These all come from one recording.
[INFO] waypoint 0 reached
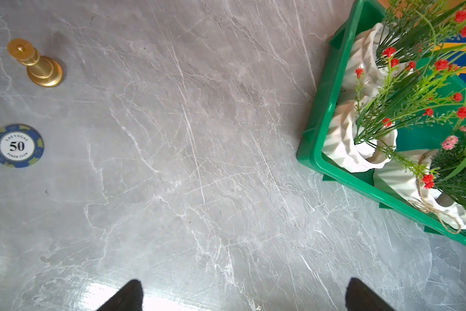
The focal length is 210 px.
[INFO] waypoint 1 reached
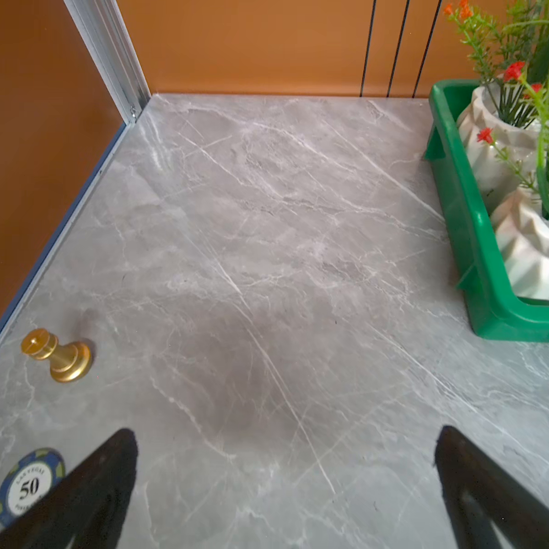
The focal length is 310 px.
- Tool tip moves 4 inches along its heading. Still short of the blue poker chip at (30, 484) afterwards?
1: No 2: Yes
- 1
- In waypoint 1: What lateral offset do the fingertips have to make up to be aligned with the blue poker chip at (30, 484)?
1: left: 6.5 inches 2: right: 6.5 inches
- 1
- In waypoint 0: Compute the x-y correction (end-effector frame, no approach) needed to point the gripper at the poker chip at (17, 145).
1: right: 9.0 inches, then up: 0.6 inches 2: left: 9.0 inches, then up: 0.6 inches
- 2
